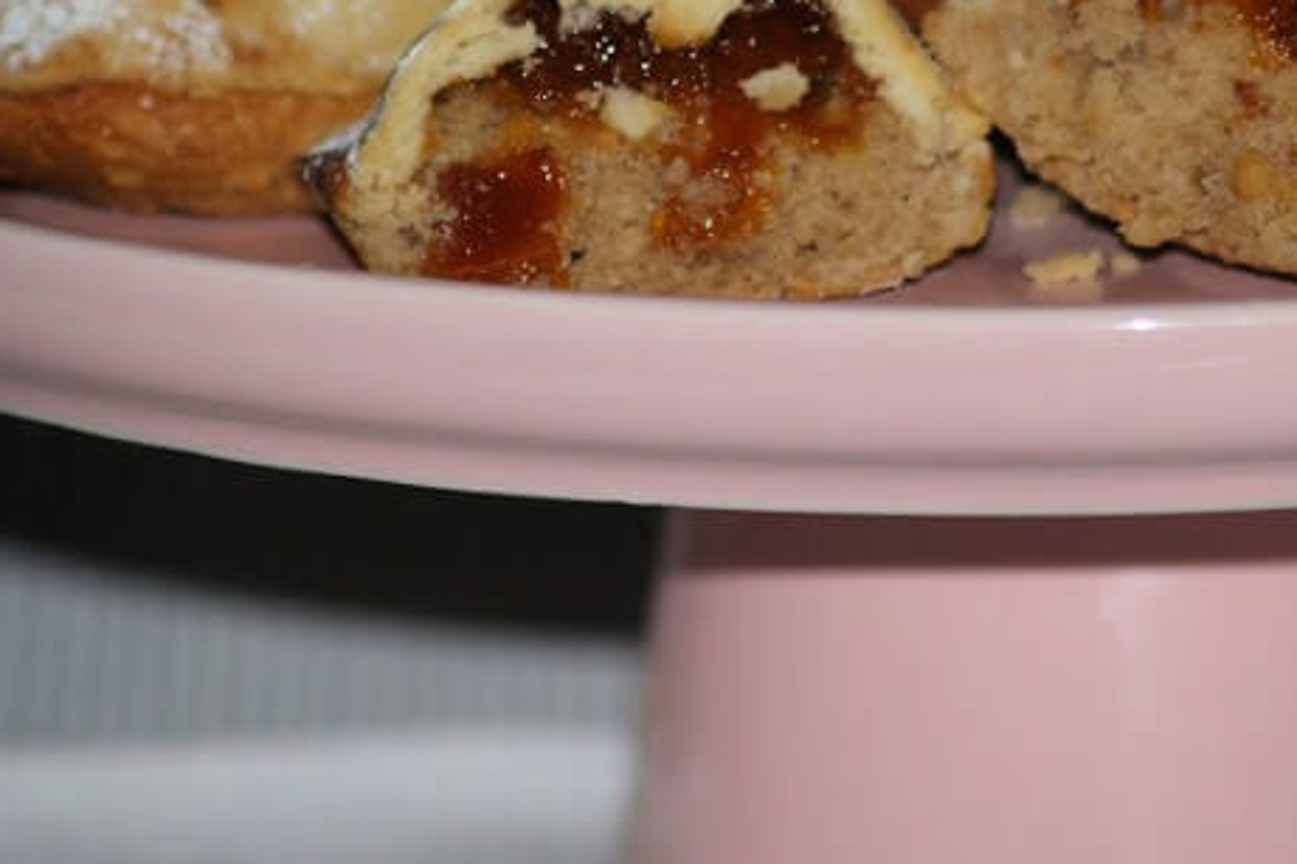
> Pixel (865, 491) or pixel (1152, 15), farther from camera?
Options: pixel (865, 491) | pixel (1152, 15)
pixel (1152, 15)
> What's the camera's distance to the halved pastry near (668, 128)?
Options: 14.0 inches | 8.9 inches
14.0 inches
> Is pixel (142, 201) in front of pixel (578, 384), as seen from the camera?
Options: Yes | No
No
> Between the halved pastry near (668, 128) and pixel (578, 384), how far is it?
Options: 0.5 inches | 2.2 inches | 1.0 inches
2.2 inches
